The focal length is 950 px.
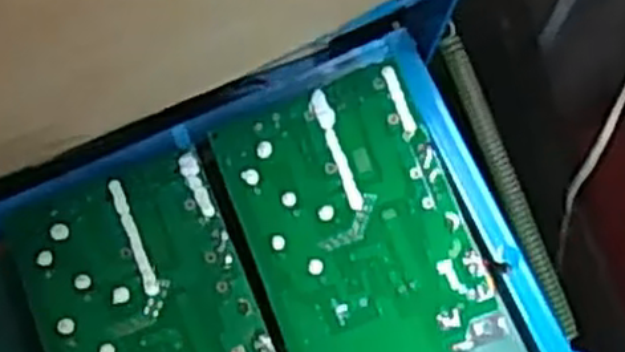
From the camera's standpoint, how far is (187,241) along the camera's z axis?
625 mm

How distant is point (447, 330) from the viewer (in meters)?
0.616

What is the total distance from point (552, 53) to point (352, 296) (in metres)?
0.234

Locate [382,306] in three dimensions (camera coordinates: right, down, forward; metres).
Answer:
(0.045, 0.084, 0.619)

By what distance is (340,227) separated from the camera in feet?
2.067

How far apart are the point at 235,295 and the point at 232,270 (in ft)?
0.055

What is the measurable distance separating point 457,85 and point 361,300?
0.185 metres

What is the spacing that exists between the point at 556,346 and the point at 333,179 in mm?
193

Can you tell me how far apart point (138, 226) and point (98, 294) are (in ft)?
0.169

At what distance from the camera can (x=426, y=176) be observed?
0.630 metres

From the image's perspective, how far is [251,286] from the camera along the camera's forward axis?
620mm

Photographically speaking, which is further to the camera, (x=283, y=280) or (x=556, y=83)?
(x=556, y=83)

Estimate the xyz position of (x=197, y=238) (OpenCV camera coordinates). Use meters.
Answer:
(-0.076, 0.041, 0.625)

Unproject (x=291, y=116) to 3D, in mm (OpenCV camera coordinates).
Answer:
(-14, -40, 641)

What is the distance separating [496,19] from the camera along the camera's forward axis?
747 millimetres

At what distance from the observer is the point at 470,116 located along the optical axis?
27.76 inches

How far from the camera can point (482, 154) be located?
698 millimetres

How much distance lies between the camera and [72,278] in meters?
0.611

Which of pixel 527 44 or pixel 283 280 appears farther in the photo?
pixel 527 44

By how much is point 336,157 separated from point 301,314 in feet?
0.348
